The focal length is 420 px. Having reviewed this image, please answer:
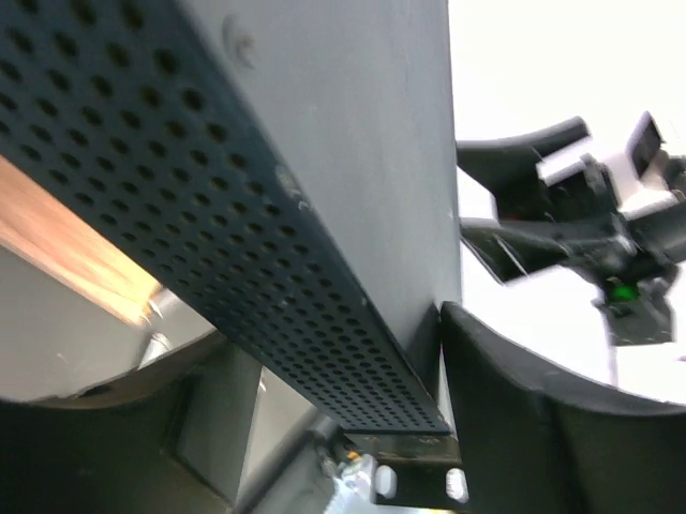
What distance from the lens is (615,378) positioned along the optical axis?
46.6 centimetres

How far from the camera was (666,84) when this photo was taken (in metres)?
0.721

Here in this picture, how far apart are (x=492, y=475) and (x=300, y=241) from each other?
0.067 m

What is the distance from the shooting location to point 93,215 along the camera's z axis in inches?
2.86

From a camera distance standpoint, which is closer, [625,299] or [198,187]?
[198,187]

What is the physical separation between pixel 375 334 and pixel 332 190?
0.038m

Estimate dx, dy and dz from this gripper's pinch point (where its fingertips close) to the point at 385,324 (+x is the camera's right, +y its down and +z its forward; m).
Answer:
(0.007, -0.004, -0.055)

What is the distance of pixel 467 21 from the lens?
80.6cm

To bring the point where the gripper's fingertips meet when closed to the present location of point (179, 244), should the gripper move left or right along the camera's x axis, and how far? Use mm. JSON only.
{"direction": "left", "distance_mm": 32}

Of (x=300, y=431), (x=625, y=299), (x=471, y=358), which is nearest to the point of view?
(x=471, y=358)

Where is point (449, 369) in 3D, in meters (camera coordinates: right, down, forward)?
(0.032, 0.035, 0.131)

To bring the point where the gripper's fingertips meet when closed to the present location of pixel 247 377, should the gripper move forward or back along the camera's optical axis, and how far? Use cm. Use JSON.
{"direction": "back", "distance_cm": 2.6}

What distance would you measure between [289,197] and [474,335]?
6.7 cm

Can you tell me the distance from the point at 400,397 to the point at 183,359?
0.216 ft

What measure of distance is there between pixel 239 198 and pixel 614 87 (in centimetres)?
89.4

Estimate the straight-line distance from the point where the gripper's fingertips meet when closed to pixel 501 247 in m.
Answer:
0.224

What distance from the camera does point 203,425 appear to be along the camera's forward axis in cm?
8.9

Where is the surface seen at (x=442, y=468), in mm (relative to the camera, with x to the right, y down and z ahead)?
(41, 93, 184)

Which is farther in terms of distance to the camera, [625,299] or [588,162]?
[625,299]

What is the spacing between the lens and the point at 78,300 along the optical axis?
34.3 centimetres

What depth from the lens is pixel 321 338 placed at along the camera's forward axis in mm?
101

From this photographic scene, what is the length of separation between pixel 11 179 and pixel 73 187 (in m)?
0.312

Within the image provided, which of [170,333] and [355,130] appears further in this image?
[170,333]

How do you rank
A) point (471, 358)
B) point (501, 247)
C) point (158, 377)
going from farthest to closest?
1. point (501, 247)
2. point (471, 358)
3. point (158, 377)

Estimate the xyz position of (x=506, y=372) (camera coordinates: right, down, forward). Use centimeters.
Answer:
(3.2, 2.3, 8.5)

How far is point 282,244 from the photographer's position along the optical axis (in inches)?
2.89

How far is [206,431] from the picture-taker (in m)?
0.091
